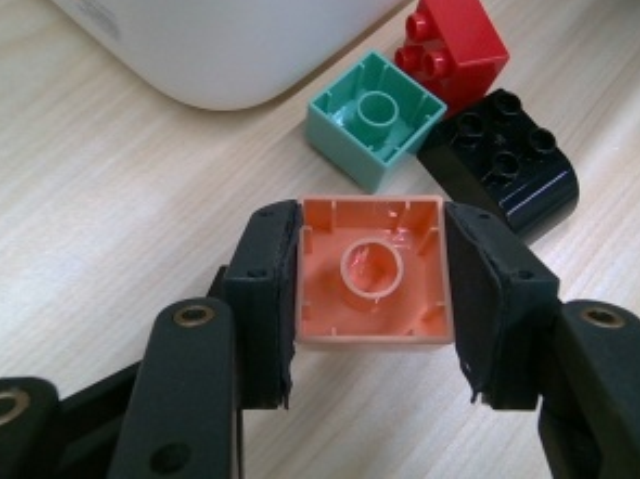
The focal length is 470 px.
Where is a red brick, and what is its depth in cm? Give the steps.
Position in the image: (452, 42)
Edges: (417, 10), (491, 83)
Size in the image = √((491 − 417)² + (83 − 10)²) = 104 px
True size ≈ 3.4 cm
Depth = focal length × true size ÷ size in the image = 470 × 3.4 ÷ 104 = 15.4 cm
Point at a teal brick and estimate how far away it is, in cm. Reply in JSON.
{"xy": [376, 118], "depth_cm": 15.3}
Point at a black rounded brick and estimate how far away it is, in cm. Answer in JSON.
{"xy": [504, 159], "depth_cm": 14.4}
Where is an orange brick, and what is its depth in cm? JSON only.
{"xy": [372, 274], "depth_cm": 9.7}
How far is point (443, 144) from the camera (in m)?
0.149
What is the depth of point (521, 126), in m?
0.153
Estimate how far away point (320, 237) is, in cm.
10.4
